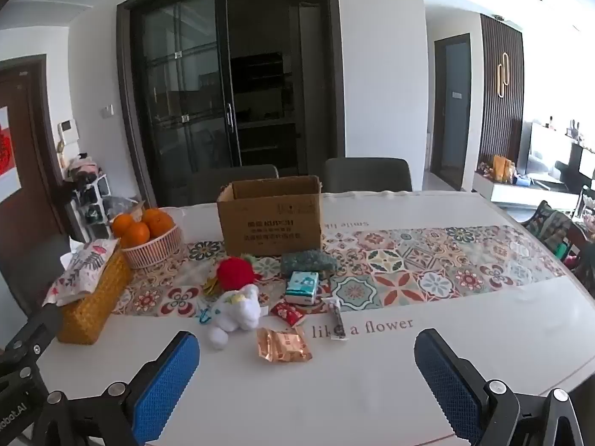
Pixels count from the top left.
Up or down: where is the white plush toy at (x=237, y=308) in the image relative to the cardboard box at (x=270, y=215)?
down
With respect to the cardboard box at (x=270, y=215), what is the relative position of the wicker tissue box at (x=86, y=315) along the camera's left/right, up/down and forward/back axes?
left by 37.8 cm, down by 21.2 cm and back by 17.8 cm
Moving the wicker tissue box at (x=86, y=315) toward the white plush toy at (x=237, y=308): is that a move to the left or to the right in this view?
right
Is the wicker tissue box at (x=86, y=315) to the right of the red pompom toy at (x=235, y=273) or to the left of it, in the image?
left
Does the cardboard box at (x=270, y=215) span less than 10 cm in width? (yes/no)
no
